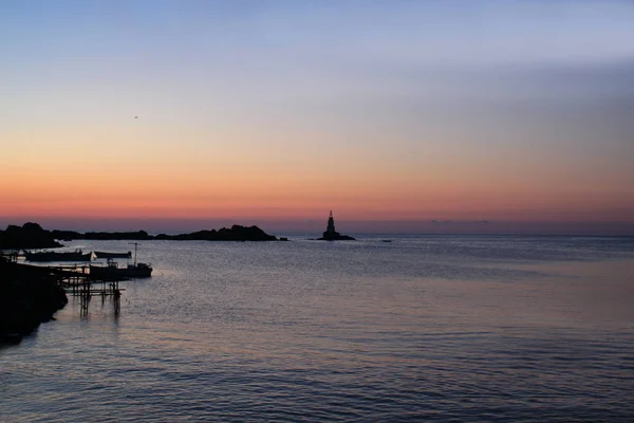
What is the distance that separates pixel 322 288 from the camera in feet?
182

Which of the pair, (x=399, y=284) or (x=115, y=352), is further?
(x=399, y=284)

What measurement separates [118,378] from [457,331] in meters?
17.4

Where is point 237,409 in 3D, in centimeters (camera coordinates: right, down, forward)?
(-248, 617, 1838)

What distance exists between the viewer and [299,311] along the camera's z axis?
129 feet

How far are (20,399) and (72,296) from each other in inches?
1222

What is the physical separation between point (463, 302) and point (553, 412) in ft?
83.7

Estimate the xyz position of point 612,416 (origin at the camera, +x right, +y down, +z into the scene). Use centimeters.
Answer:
(895, 620, 1788)

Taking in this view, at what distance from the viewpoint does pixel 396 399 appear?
19.3 m

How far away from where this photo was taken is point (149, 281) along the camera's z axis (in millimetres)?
62094

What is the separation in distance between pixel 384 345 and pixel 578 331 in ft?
37.5

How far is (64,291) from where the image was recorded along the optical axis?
157 feet

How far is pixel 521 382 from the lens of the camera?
21.2m

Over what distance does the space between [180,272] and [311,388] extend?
58437 mm

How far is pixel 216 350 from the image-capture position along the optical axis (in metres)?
26.4

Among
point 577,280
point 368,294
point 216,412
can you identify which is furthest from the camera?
point 577,280

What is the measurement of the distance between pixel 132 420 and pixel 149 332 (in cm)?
1418

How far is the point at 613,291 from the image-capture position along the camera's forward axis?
51.6 meters

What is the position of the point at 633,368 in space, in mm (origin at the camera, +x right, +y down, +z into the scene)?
(12304, 6101, 22938)

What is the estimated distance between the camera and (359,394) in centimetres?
1978

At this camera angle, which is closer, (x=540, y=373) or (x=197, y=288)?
(x=540, y=373)

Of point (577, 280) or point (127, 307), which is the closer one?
point (127, 307)

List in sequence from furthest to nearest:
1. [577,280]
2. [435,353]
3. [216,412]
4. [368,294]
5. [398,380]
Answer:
1. [577,280]
2. [368,294]
3. [435,353]
4. [398,380]
5. [216,412]
